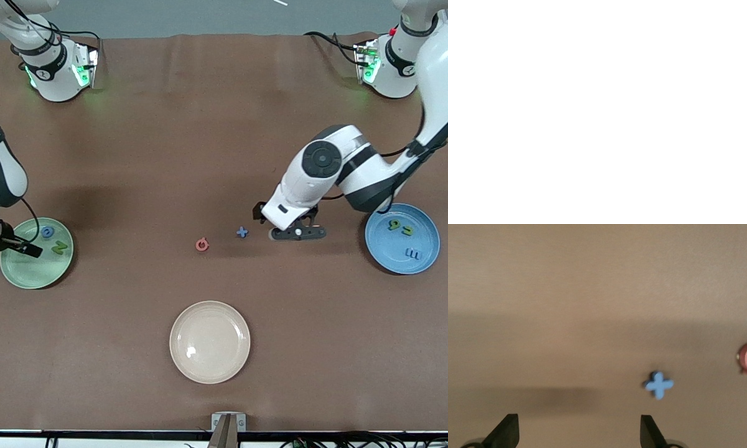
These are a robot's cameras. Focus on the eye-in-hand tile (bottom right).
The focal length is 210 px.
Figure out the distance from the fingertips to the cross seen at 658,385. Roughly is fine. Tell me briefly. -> Around 100 mm, I'd say.
